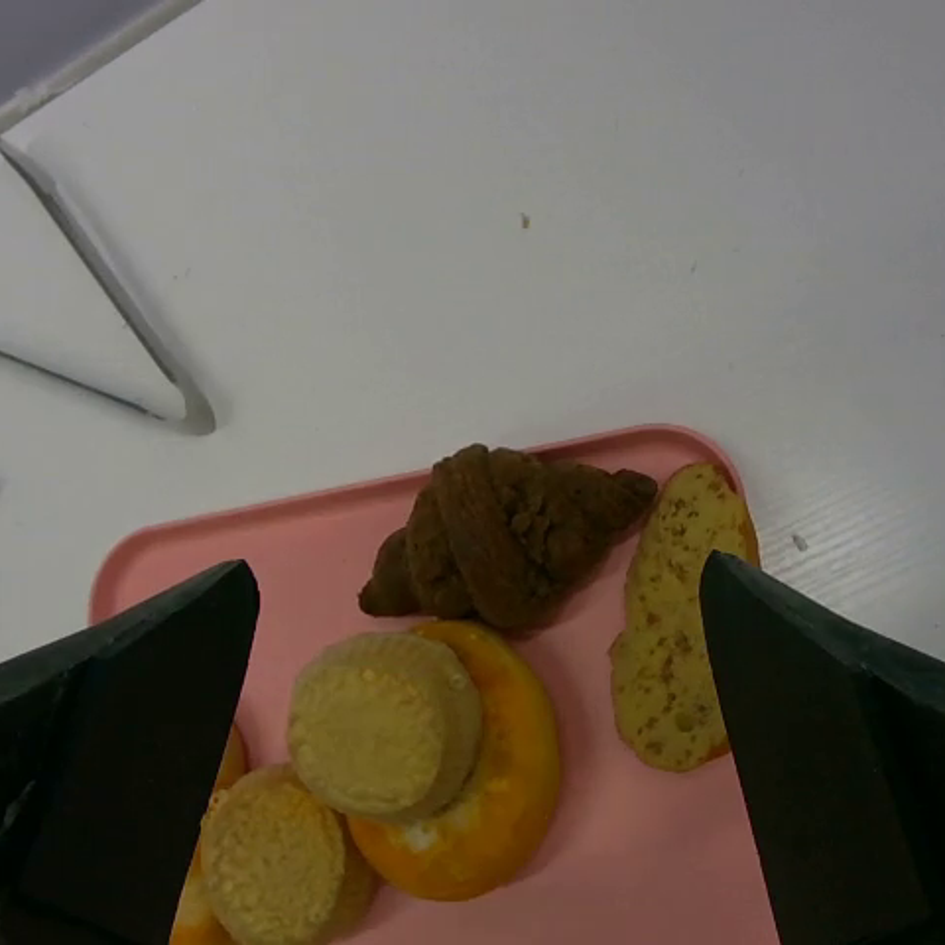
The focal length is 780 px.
Input: Picture the camera frozen in place: which way must the bread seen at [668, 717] move to reach the horizontal centre of the image?
Output: left
Input: State which side of the image the pink tray seen at [646, 857] should be moved toward to align with the gripper.
Output: left
Input: Is it true that advancing the gripper 0.01m would make its fingertips overshoot the bread?
Output: no
